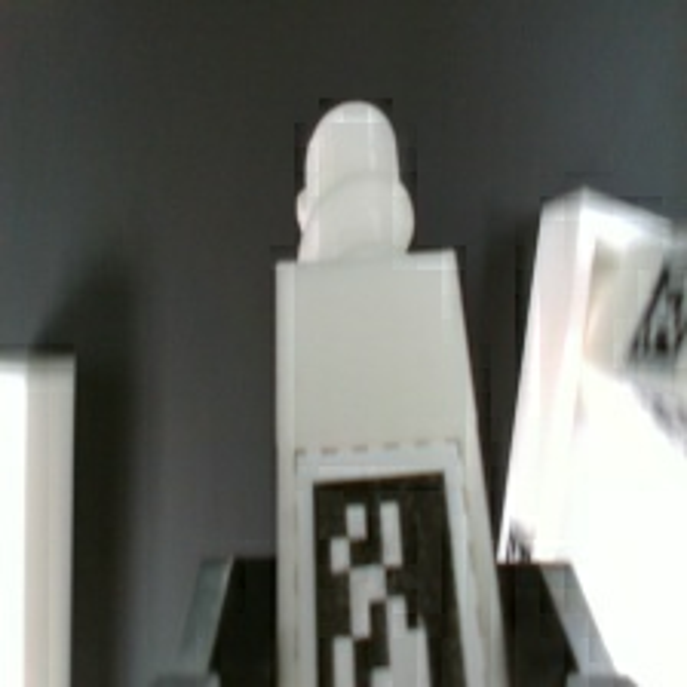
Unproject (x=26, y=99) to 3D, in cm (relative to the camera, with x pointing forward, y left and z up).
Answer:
(18.4, 12.3, 5.1)

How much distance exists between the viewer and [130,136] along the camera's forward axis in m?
0.185

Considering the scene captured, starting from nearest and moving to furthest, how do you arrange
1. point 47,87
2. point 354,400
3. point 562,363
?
1. point 354,400
2. point 562,363
3. point 47,87

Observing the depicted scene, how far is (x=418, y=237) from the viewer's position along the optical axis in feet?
0.619

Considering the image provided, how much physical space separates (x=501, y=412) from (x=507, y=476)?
0.047ft

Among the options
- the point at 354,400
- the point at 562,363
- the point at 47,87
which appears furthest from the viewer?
the point at 47,87

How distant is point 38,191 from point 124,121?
0.036 meters

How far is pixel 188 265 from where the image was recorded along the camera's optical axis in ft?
0.610

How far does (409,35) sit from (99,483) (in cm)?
15.3

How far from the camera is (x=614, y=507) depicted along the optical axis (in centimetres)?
19.1

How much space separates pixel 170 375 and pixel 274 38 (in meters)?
0.083

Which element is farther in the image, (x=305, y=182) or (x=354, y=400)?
(x=305, y=182)

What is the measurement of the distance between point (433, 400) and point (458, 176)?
0.125 metres

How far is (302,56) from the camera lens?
187 millimetres

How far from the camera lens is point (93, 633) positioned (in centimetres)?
18.7

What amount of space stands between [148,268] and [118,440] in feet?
0.127

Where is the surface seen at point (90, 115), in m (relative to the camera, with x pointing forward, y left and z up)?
(0.185, 0.098, 0.048)

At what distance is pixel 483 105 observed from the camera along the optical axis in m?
0.189

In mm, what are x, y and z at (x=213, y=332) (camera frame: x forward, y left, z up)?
(187, 52, 1)

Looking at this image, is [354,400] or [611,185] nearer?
[354,400]

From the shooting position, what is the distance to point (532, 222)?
0.190 metres

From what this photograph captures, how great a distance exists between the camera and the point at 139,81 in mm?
185

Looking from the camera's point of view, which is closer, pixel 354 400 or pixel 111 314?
pixel 354 400
